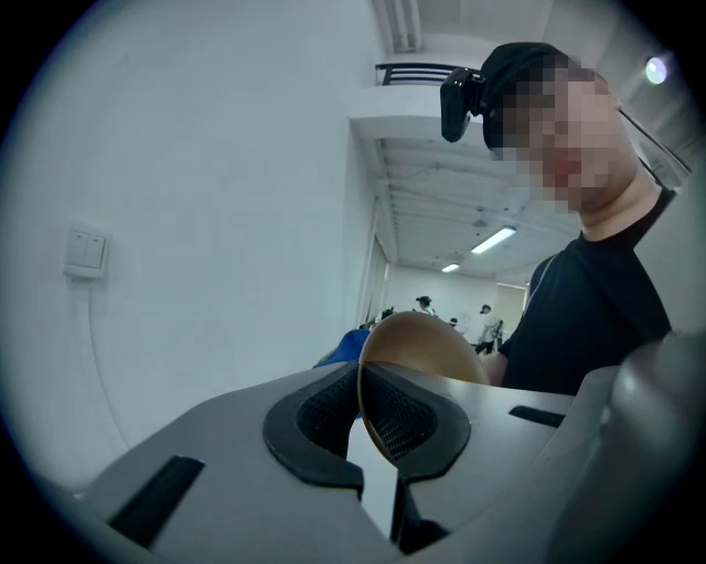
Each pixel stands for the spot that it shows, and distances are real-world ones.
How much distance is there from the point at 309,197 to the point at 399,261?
4.155 meters

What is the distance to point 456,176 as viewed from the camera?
1.456 m

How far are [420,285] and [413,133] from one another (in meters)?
3.955

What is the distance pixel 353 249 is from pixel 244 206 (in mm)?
1095

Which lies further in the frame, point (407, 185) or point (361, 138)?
point (407, 185)

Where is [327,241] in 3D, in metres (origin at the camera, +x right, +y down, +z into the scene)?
(-0.176, -0.241, 0.976)

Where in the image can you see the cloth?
(344, 346)

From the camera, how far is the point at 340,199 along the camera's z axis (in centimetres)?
103.9

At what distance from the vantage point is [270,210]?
529mm

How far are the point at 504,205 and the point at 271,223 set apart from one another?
8.155 ft

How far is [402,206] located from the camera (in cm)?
233.3

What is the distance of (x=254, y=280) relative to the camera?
513 mm

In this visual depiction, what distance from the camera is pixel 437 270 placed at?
442.0cm

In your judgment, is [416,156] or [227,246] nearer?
[227,246]

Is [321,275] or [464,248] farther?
[464,248]

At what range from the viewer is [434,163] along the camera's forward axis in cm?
139.4

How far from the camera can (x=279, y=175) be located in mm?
521

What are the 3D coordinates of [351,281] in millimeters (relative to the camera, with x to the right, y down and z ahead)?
(-47, -3, 1564)
